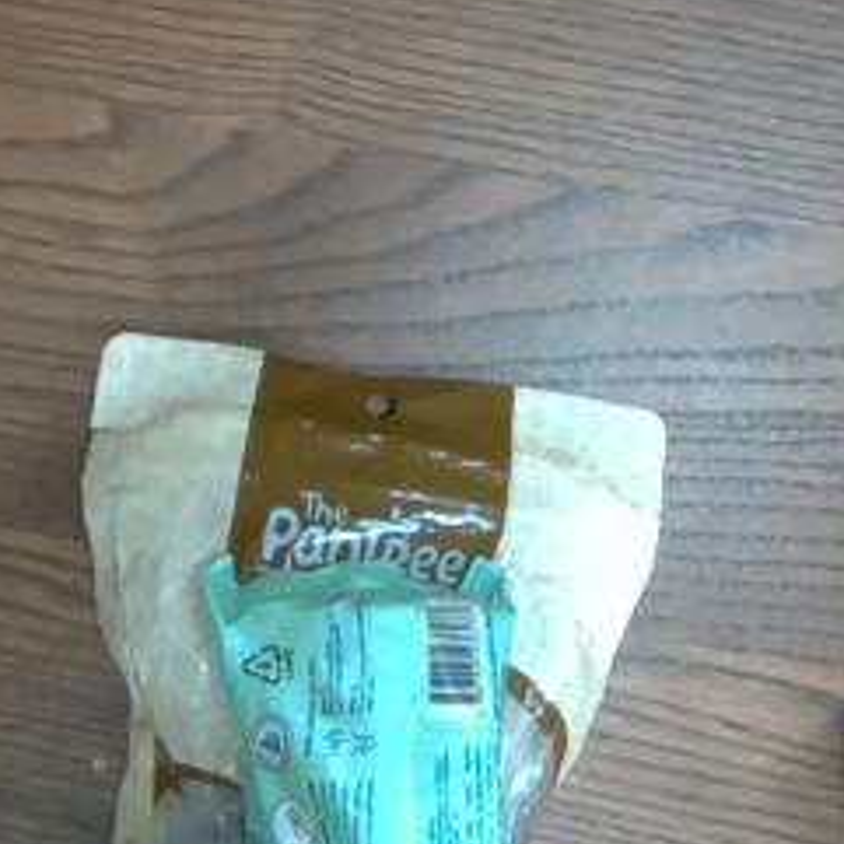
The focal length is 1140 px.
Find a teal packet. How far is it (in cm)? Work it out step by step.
Pixel: (369, 649)
Edges: (242, 801), (501, 795)
Apparent size = √((501 − 242)² + (801 − 795)²) = 259 px
Actual size ≈ 6.1 cm
Distance = focal length × actual size ÷ apparent size = 1140 × 6.1 ÷ 259 = 26.8 cm
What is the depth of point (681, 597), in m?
0.313
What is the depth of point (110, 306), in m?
0.317
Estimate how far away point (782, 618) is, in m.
0.313
